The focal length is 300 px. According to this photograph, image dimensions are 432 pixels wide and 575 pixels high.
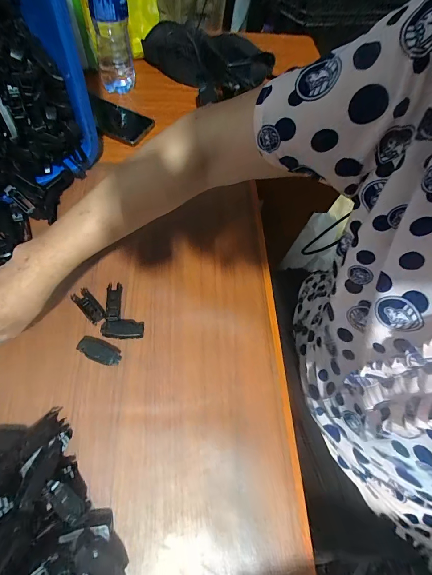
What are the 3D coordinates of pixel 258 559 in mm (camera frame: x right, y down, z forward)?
(34, 240, 284)

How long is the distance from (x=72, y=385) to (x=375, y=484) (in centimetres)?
37.1

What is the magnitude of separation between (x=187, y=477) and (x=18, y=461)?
159 mm

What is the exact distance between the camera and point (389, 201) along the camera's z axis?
0.236m

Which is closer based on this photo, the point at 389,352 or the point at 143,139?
the point at 389,352

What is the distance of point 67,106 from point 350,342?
459mm

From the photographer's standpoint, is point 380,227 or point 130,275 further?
point 130,275

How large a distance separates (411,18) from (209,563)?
16.91 inches

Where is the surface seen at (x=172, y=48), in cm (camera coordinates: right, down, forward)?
(-10.1, -52.9, 61.0)

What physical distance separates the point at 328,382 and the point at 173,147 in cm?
31.4

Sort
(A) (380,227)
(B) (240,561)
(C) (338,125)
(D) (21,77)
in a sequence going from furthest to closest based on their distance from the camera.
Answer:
1. (D) (21,77)
2. (B) (240,561)
3. (A) (380,227)
4. (C) (338,125)

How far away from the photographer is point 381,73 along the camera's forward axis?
19.4 cm

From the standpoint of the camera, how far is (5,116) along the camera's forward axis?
329 millimetres

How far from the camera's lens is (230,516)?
11.51 inches

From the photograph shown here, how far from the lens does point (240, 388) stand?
0.340 metres

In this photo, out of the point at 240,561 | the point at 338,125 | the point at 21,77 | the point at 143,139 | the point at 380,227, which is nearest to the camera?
the point at 338,125

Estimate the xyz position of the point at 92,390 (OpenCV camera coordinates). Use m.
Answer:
(-0.138, 0.111, 0.315)

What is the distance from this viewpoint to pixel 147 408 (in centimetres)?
31.4

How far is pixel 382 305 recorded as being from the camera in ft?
0.835

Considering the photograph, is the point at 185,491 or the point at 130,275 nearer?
the point at 185,491

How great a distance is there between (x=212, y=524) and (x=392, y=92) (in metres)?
0.373

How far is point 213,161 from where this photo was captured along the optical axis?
272 millimetres

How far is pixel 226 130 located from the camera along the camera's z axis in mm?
260
